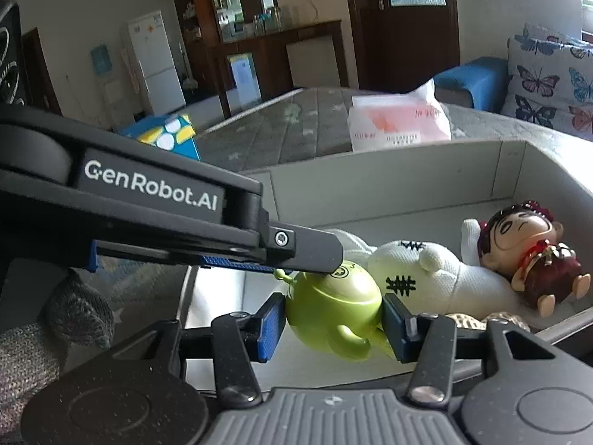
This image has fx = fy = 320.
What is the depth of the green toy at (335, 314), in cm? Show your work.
Physical size ≈ 3.9 cm
Opposite edges: (288, 324), (381, 305)
Apparent size = sqrt((381 - 288)^2 + (324 - 305)^2) = 95 px
Distance = focal length * physical size / apparent size = 320 * 3.9 / 95 = 13.1 cm
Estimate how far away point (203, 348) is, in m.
0.082
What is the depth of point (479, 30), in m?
1.492
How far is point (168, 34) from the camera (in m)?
3.445
